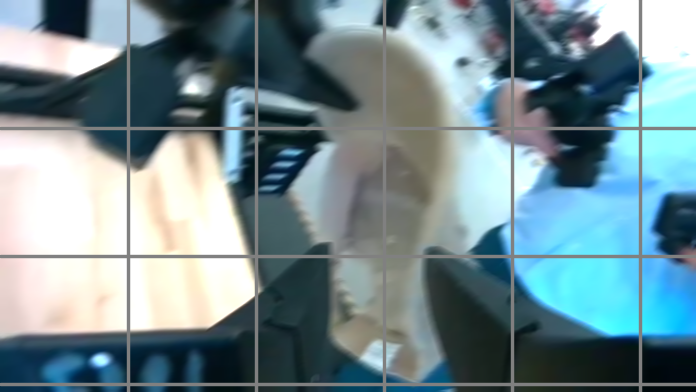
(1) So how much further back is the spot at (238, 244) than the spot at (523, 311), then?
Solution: 485 mm
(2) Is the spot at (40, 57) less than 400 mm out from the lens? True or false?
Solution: false
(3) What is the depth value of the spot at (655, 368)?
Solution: 37 mm
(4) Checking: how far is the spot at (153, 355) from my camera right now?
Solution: 35 mm
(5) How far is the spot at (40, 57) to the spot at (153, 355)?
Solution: 691 mm
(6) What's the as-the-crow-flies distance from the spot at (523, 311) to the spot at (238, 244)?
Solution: 531 mm
